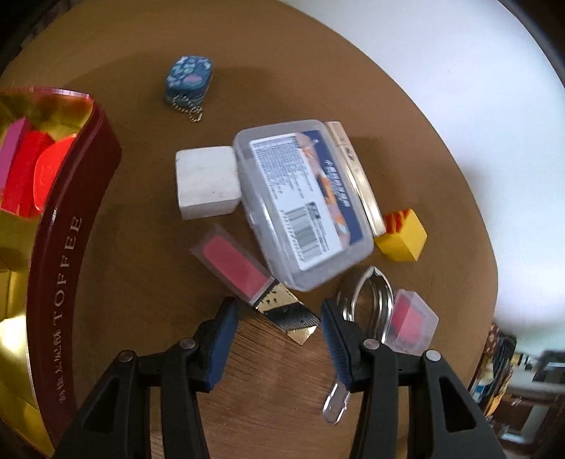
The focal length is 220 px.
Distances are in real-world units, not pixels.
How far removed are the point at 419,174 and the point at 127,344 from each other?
0.359 m

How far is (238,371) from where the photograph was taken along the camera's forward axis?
137 mm

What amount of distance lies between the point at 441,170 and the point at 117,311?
17.25 inches

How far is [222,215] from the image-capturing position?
0.134 m

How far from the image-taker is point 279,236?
0.114m

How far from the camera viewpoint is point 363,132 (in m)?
0.193

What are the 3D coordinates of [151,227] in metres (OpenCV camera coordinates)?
(-0.079, -0.009, 0.115)

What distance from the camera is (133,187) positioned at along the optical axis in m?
0.109

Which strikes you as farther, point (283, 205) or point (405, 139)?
point (405, 139)

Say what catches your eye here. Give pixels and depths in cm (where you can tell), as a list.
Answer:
- keys (367, 300): 17.9 cm
- toffee tin (67, 247)
- gold-and-black tile (290, 313)
- clear case (304, 205)

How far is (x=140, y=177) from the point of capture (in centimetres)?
11.0

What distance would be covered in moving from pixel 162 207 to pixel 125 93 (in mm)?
110

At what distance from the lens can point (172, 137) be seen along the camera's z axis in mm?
119

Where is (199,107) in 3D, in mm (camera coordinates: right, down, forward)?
(-59, -97, 125)

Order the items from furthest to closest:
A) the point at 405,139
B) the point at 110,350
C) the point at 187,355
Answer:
the point at 405,139 → the point at 110,350 → the point at 187,355

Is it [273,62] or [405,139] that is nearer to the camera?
[273,62]

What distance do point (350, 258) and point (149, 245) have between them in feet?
0.412

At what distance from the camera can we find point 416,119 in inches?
9.79
